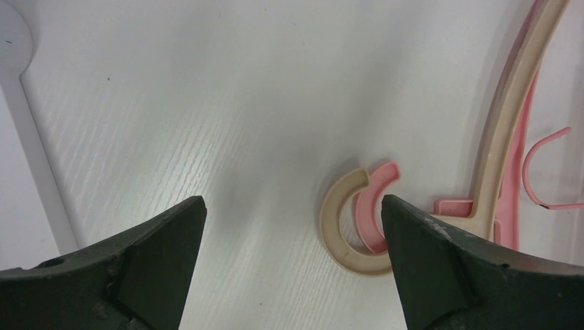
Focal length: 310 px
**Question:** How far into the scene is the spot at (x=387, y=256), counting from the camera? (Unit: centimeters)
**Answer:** roughly 22.6 cm

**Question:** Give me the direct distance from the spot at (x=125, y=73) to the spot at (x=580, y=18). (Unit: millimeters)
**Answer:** roughly 354 mm

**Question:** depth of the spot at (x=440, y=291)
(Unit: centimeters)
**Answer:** roughly 8.9 cm

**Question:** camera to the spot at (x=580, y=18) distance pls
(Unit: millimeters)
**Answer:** roughly 246 mm

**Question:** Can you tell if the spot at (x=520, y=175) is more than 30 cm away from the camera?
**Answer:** no

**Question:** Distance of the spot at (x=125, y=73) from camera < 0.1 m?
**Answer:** no

